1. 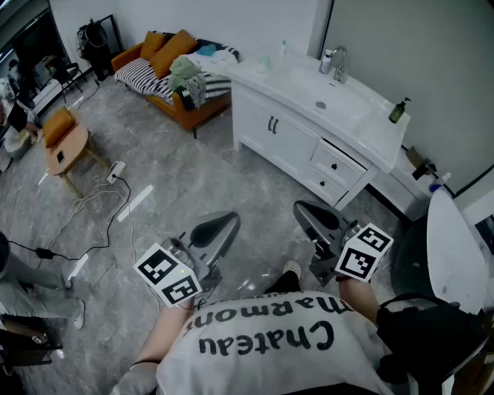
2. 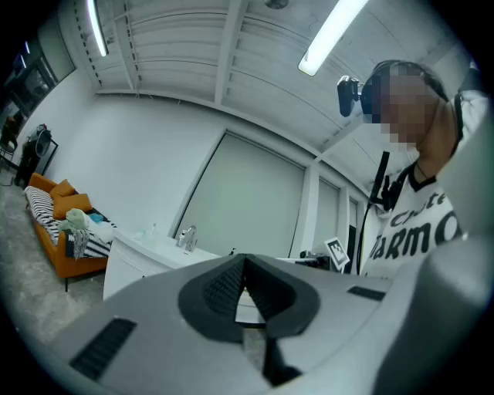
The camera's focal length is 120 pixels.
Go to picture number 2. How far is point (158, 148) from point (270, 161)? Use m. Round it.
1.6
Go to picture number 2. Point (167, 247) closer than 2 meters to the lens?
yes
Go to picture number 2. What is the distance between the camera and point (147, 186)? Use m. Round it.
1.1
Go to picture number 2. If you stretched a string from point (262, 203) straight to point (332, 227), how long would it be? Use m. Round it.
1.5
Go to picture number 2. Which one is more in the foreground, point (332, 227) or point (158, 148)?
point (158, 148)
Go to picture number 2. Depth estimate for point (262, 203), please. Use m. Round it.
1.6
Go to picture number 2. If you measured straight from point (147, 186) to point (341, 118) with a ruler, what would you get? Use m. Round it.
2.7
